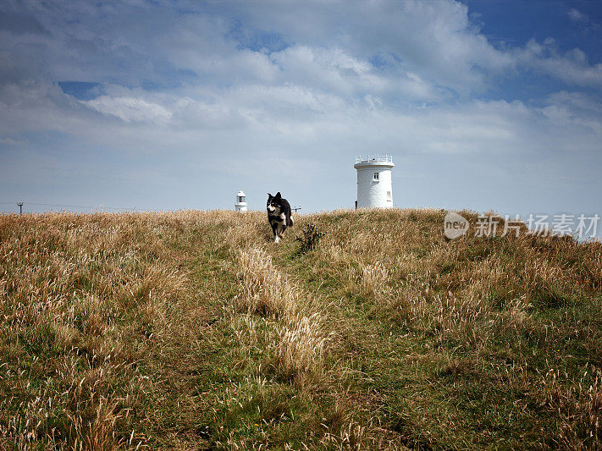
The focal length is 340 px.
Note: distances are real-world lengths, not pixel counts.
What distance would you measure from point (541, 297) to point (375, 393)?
19.0 feet

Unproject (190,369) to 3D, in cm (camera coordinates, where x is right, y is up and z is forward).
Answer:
(-153, -198, 462)

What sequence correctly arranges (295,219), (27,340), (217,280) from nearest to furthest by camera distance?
(27,340), (217,280), (295,219)

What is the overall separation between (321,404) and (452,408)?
1691 millimetres

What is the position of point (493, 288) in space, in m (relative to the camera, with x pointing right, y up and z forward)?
(4.44, -1.47, 7.94)

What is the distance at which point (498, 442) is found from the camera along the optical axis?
12.2 feet

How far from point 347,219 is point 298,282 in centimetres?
781

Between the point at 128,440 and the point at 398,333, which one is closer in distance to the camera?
the point at 128,440

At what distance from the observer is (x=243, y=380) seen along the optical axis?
4186mm

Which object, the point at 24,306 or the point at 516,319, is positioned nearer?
the point at 24,306

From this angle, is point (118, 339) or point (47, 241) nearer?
point (118, 339)

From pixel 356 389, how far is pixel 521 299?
513 cm

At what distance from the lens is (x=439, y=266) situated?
948 centimetres

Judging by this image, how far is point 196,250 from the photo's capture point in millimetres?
10338

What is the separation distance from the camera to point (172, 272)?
7.64 metres

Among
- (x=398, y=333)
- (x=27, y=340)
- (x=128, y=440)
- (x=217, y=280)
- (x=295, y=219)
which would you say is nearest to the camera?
(x=128, y=440)

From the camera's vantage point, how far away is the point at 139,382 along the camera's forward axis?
4104 mm

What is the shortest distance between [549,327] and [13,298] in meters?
9.26

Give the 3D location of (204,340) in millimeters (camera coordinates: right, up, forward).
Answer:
(-1512, -1803, 5256)

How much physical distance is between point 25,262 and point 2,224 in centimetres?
338

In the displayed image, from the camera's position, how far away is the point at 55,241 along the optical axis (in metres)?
8.27

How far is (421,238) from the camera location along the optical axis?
12273mm

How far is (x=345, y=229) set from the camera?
13.5 metres
